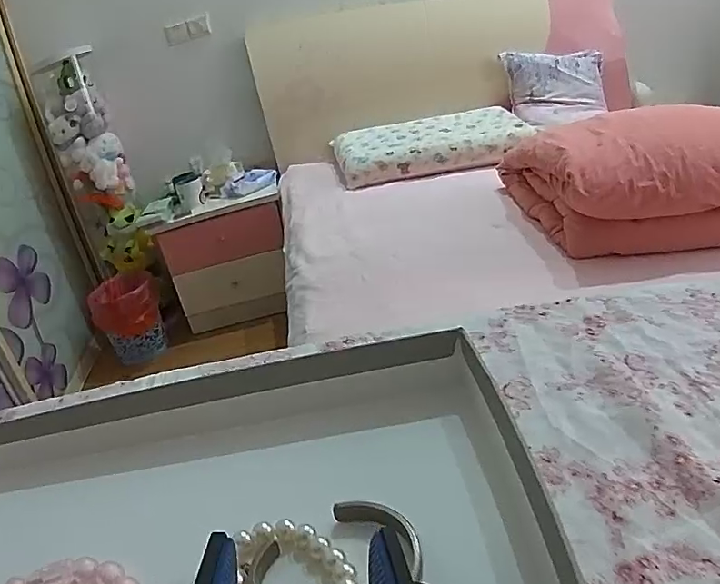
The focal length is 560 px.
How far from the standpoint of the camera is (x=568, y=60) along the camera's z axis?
194.6cm

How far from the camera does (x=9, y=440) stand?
0.921ft

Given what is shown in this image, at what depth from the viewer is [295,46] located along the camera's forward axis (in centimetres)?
194.1

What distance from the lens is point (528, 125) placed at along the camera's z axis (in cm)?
176.8

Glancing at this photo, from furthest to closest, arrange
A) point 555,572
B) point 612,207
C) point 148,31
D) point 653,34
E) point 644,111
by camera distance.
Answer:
1. point 653,34
2. point 148,31
3. point 644,111
4. point 612,207
5. point 555,572

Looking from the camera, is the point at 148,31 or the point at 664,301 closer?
the point at 664,301

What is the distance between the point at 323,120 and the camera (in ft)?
6.72

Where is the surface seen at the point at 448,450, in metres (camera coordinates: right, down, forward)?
(0.042, 0.071, 0.249)

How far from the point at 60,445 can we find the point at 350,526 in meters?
0.18

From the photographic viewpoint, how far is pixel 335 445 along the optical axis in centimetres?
26.4

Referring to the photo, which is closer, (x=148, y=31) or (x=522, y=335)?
(x=522, y=335)

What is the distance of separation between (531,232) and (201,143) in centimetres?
137.8

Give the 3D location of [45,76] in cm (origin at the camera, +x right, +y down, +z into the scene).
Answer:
(-114.7, -88.6, 179.2)

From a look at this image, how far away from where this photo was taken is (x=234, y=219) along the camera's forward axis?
1879 millimetres

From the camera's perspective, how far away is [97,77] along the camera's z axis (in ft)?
6.30

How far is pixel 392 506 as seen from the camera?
0.732ft

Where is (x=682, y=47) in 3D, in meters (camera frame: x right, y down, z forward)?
(1.475, -1.194, 2.098)

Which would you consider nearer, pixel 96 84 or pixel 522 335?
pixel 522 335

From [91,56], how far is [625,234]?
6.348ft

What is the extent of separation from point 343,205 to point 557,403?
54.25 inches

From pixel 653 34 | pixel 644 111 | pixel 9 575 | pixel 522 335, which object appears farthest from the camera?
pixel 653 34

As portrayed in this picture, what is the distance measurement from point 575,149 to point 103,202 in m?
1.62

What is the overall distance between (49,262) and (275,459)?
6.395 feet
